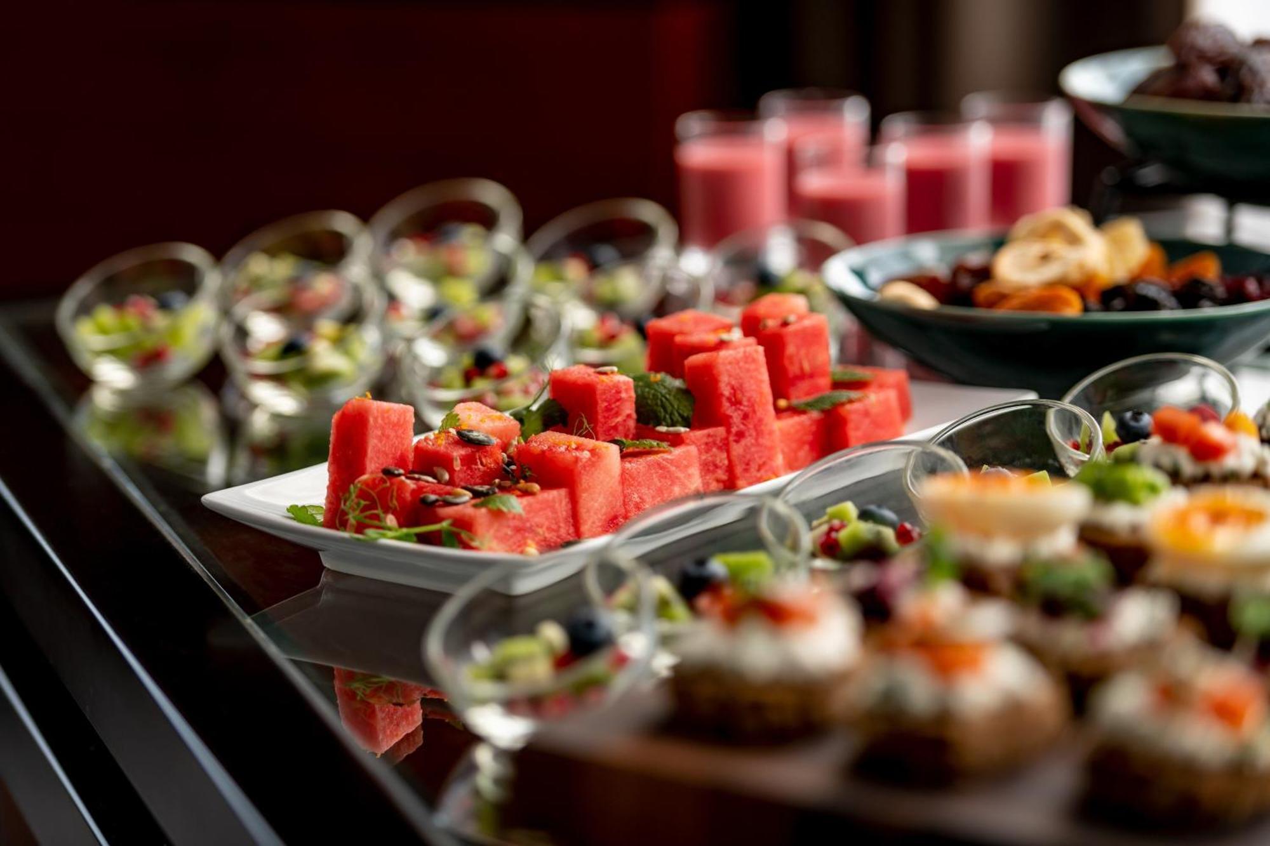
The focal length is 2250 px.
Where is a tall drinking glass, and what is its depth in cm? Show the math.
Location: (728, 174)
Edge pixels: (710, 248), (739, 113)
Size in the image = √((739 - 710)² + (248 - 113)²) = 138 px
Physical size ≈ 8.8 cm
Depth = focal length · physical size / size in the image = 2250 · 8.8 / 138 = 143.5 cm
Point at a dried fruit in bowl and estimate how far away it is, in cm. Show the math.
Location: (1044, 300)
Edge pixels: (993, 306), (1083, 300)
Size in the image = √((1083 - 993)² + (306 - 300)²) = 90 px
Physical size ≈ 4.0 cm
Depth = focal length · physical size / size in the image = 2250 · 4.0 / 90 = 100.0 cm
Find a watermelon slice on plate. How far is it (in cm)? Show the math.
Location: (738, 410)
Edge pixels: (716, 352), (763, 480)
Size in the image = √((763 - 716)² + (480 - 352)²) = 136 px
Physical size ≈ 5.4 cm
Depth = focal length · physical size / size in the image = 2250 · 5.4 / 136 = 89.3 cm
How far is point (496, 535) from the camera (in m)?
0.816
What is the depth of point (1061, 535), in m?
0.704
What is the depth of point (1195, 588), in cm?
68.2
